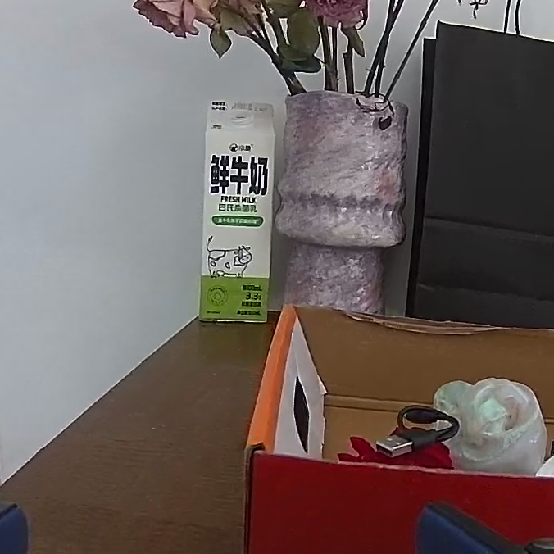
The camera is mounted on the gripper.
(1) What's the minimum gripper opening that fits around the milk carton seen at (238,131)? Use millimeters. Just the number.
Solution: 70
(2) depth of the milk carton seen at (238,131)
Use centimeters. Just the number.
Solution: 58.9
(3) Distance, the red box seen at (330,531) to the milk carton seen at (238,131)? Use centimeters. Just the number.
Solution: 48.1
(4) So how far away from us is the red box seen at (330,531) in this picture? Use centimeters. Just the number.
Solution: 20.5
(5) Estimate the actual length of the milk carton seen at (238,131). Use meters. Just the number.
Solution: 0.232
